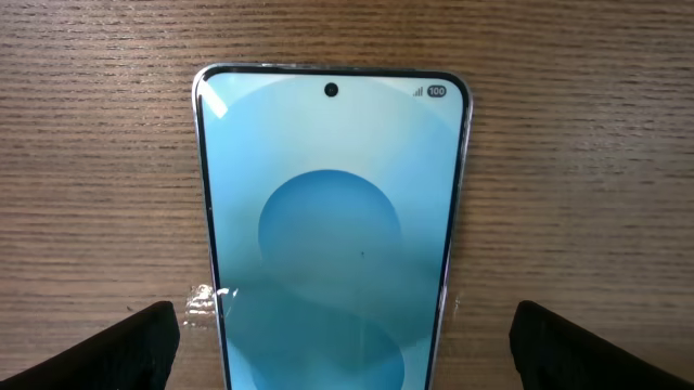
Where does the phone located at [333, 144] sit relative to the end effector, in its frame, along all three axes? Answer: left by 0.1 inches, up by 1.6 inches, forward by 0.9 inches
